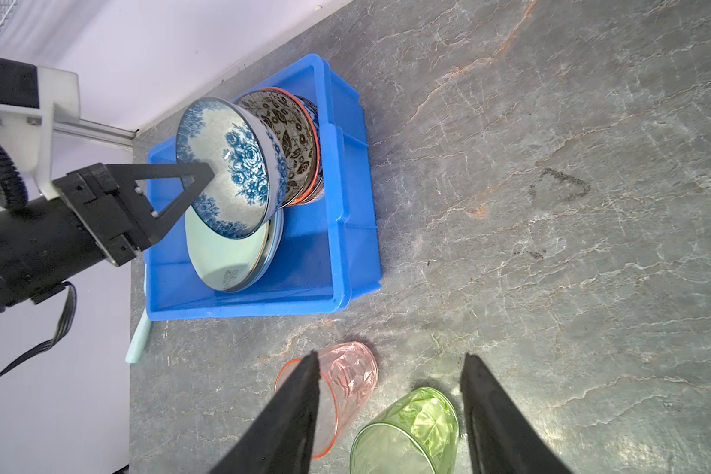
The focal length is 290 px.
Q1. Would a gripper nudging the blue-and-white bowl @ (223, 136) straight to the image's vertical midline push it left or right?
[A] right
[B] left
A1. A

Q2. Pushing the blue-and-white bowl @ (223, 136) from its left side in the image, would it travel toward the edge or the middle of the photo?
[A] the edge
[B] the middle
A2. B

